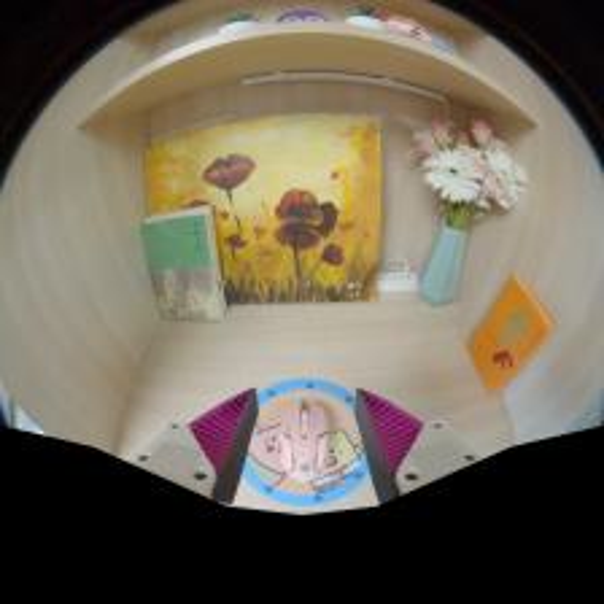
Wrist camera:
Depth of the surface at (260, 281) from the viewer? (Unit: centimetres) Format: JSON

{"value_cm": 50.1}

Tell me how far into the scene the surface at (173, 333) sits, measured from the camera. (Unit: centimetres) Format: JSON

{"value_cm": 47.7}

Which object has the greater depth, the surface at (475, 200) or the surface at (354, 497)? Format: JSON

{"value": "surface at (475, 200)"}

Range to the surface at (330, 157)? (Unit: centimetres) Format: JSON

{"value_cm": 37.0}

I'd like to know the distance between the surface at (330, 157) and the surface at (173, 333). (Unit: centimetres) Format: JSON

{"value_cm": 48.9}

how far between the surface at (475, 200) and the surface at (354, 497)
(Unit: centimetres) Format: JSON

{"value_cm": 53.2}

